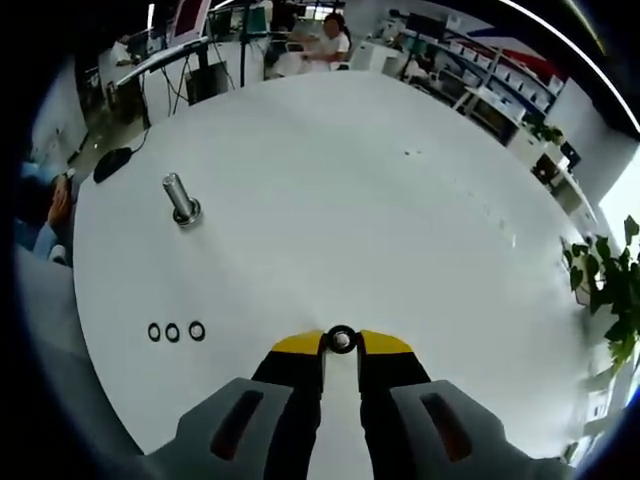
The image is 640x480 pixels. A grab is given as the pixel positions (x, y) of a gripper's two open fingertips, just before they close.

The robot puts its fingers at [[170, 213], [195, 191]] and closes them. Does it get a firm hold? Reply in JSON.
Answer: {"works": true}

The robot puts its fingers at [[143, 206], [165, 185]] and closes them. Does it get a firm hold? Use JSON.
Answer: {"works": false, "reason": "misses"}

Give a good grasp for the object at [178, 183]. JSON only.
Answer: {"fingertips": [[162, 209], [199, 190]]}

